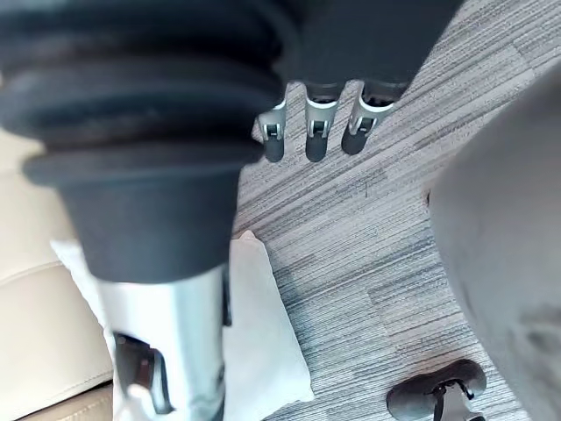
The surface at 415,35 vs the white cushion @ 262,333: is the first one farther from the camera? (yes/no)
No
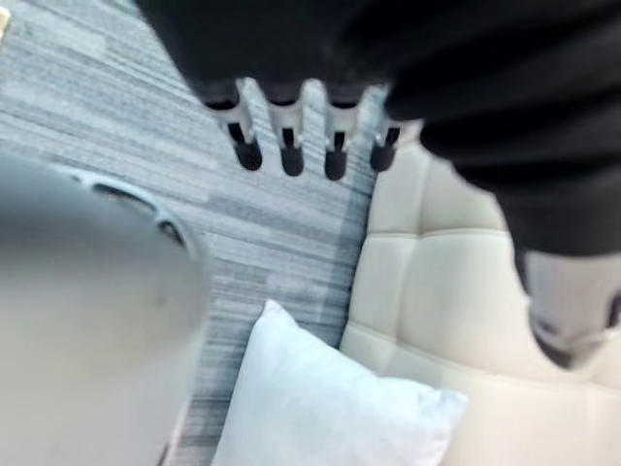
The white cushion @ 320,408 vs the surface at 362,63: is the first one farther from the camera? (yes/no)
Yes
